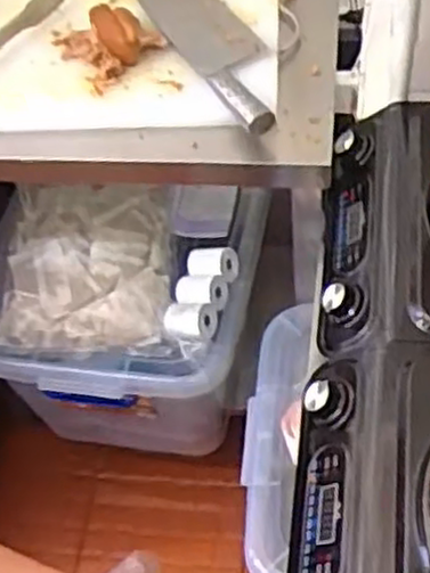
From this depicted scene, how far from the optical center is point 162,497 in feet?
4.928

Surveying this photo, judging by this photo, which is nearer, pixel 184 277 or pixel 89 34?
pixel 89 34

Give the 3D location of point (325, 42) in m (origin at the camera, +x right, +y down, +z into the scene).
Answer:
(0.139, -0.303, 1.024)

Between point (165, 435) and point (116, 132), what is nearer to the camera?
point (116, 132)

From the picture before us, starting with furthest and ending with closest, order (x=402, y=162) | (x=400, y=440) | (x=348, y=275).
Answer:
(x=402, y=162), (x=348, y=275), (x=400, y=440)

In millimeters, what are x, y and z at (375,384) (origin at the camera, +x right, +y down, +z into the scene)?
(155, 94, 776)

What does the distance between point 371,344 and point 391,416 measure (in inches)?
3.40

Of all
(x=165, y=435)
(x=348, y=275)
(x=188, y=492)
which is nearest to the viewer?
(x=348, y=275)

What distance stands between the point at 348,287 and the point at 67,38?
47.5 cm

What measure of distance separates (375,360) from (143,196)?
0.538 m

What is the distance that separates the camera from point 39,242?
47.08 inches

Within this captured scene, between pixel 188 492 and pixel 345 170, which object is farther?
pixel 188 492

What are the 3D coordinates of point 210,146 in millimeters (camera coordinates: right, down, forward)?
(-4, -160, 952)

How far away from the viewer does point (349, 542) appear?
689 millimetres

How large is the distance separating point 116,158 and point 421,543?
1.752 feet

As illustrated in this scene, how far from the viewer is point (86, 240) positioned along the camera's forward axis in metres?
1.172

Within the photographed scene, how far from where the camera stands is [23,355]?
116.5cm

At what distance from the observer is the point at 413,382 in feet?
2.490

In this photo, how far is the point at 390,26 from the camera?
110.7 cm

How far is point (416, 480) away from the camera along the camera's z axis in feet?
2.253

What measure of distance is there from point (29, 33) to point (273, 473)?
628 mm

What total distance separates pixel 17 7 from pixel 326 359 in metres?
0.611

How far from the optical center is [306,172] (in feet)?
3.042
